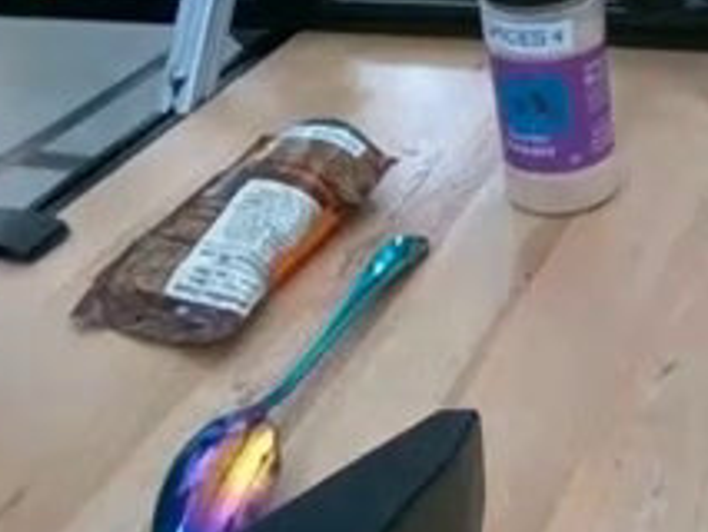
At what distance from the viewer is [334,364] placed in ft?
1.272

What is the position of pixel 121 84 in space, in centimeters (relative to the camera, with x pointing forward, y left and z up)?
(282.6, 53.9, 44.0)

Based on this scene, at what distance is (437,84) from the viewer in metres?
0.570

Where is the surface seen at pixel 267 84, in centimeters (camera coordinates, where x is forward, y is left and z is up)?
(61.0, 4.3, 9.8)

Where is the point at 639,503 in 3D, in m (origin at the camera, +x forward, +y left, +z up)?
(0.298, -0.081, -0.068)

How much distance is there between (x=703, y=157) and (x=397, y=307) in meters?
0.154

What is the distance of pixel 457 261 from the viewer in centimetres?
42.6

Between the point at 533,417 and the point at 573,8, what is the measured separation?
0.502ft

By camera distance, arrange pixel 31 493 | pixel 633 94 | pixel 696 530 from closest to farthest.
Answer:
pixel 696 530 → pixel 31 493 → pixel 633 94

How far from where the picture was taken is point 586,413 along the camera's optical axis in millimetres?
335

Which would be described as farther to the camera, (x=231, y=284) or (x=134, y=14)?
(x=134, y=14)

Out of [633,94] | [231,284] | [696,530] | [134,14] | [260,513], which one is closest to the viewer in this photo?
[696,530]

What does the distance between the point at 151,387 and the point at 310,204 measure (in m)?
0.095

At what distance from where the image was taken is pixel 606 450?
31.9 cm

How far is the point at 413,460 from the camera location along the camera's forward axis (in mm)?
92

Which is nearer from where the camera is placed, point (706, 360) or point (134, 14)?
point (706, 360)

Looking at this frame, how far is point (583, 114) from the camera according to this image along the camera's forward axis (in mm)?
411

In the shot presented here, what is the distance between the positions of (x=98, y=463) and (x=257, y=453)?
0.062 metres

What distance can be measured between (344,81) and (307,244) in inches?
7.08

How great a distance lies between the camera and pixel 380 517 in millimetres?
80

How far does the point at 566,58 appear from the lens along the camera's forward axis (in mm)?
397

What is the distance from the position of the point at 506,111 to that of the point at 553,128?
0.020 meters

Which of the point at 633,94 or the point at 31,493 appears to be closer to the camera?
the point at 31,493
